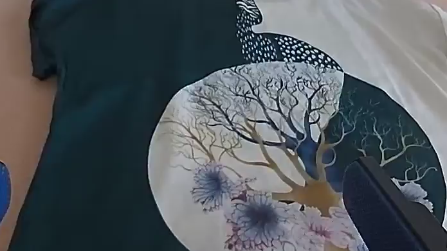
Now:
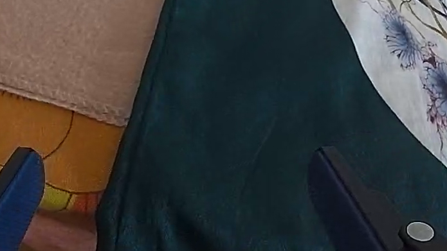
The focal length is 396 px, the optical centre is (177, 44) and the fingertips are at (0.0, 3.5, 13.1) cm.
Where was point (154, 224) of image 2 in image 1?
out of view
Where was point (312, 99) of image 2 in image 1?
[115, 250]
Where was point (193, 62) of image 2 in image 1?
[36, 238]
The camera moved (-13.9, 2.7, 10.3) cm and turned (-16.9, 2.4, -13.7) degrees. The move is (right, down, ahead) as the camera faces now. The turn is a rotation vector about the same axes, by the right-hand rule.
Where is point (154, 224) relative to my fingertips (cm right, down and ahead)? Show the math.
Same point in image 1: out of view, so can't triangulate
Depth ~ 12.4 cm
Right of the camera ~ -0.8 cm
Down from the camera ~ 6.1 cm
Offset = (right, down, depth) - fingertips = (-0.8, 6.1, 12.4) - (0.0, 3.5, 13.1) = (-0.8, 2.6, -0.7) cm
Between the fingers? no
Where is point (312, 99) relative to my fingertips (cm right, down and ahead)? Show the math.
Same point in image 1: (115, 250)
Lens distortion: too large to triangulate
Depth ~ 17.0 cm
Right of the camera ~ 6.1 cm
Down from the camera ~ 2.5 cm
Offset = (right, down, depth) - fingertips = (6.1, 2.5, 17.0) - (0.0, 3.5, 13.1) = (6.1, -1.0, 3.9) cm
Between the fingers? no
